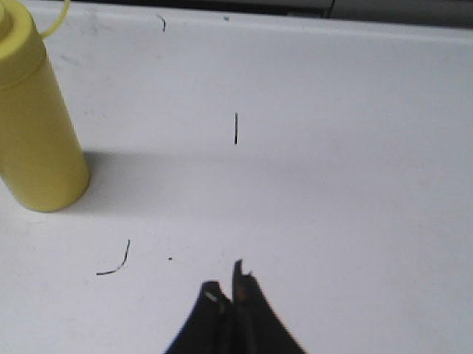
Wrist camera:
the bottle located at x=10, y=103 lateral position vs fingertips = Left 126 mm.
